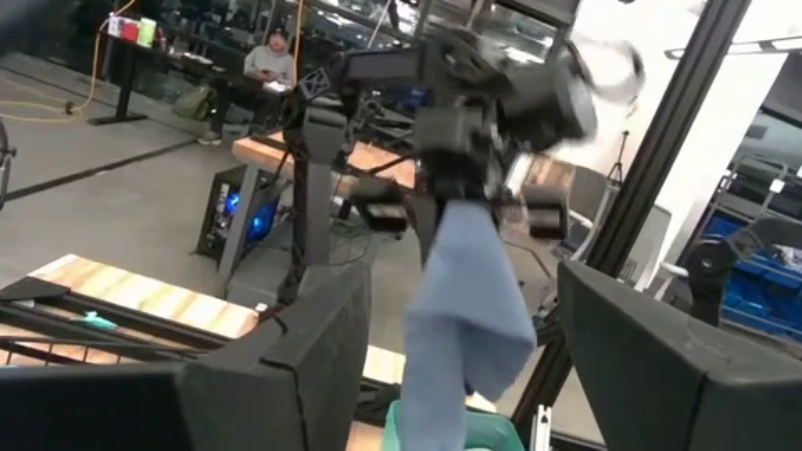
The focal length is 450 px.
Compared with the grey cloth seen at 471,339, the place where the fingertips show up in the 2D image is higher.
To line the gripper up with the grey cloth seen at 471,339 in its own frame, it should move 18 mm to the right and 136 mm down.
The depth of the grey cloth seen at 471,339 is 308 mm.
